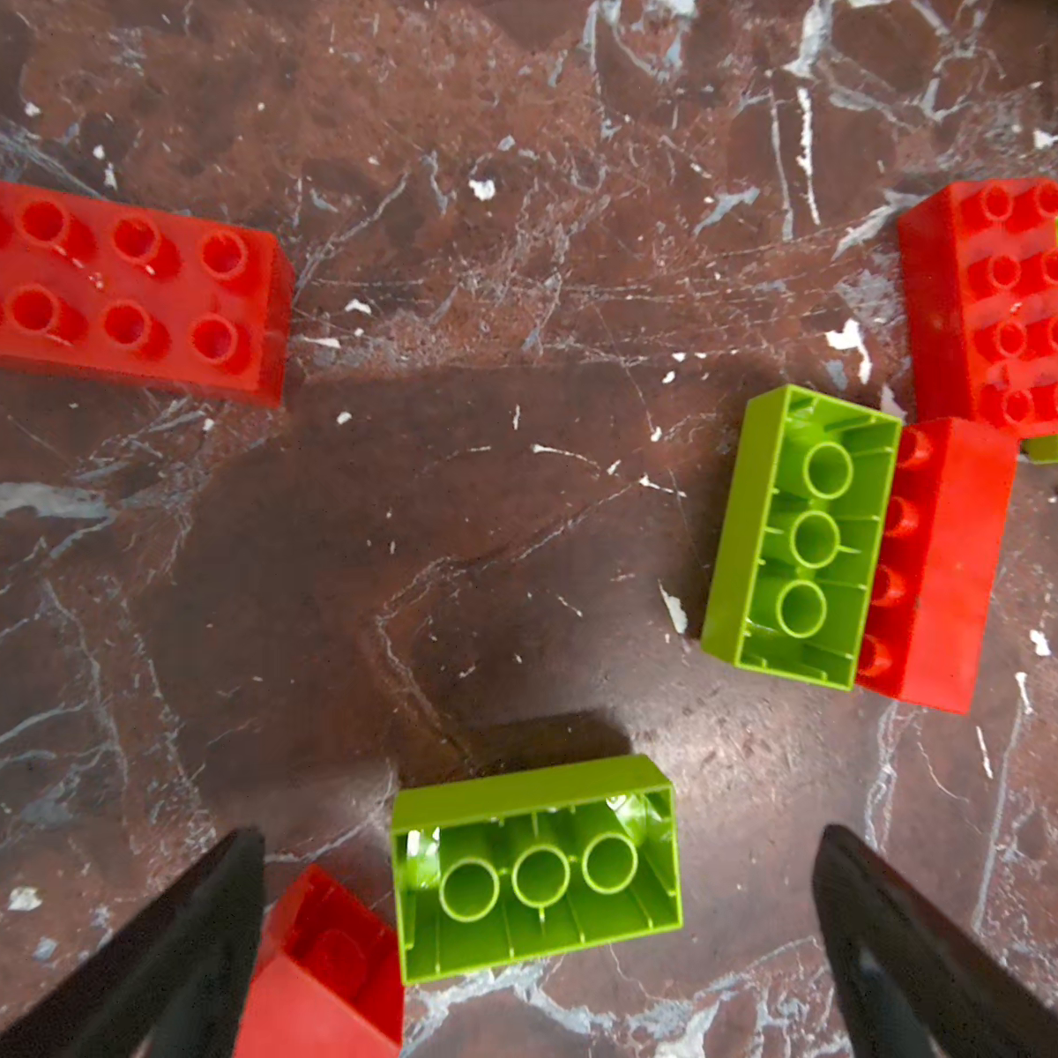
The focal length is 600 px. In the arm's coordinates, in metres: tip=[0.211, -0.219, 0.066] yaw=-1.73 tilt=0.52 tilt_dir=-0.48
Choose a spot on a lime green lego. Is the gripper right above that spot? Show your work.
Lime green lego: pixel (537, 865)
Spot straight below the gripper: (489, 745)
Offset right in the image ≈ 0.009 m
Offset up in the image ≈ -0.020 m
Image right, in the arm's axes = (cos(yaw), sin(yaw)) = (cos(-1.73), sin(-1.73)) = (-0.159, -0.987)
Image up, in the arm's axes = (-sin(yaw), cos(yaw)) = (0.987, -0.159)
Move = offset right · image right + offset up · image up = 0.009 · (-0.159, -0.987) + (-0.020) · (0.987, -0.159) = (-0.021, -0.006) m
New position = tip + move = (0.211, -0.219) + (-0.021, -0.006) = (0.190, -0.225) m
Distance to move = √((-0.021)² + (-0.006)²) = 0.022 m
Lined up (within 0.02 m)? 0.022 ≥ 0.02, so no
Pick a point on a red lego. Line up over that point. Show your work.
Red lego: pixel (955, 468)
Spot straight below the gripper: (489, 745)
Offset right in the image ≈ 0.105 m
Offset up in the image ≈ 0.065 m
Image right, in the arm's axes = (cos(yaw), sin(yaw)) = (cos(-1.73), sin(-1.73)) = (-0.159, -0.987)
Image up, in the arm's axes = (-sin(yaw), cos(yaw)) = (0.987, -0.159)
Move = offset right · image right + offset up · image up = 0.105 · (-0.159, -0.987) + 0.065 · (0.987, -0.159) = (0.047, -0.114) m
New position = tip + move = (0.211, -0.219) + (0.047, -0.114) = (0.258, -0.333) m
Distance to move = √(0.047² + (-0.114)²) = 0.123 m
Already lined up (within 0.02 m)? 0.123 ≥ 0.02, so no
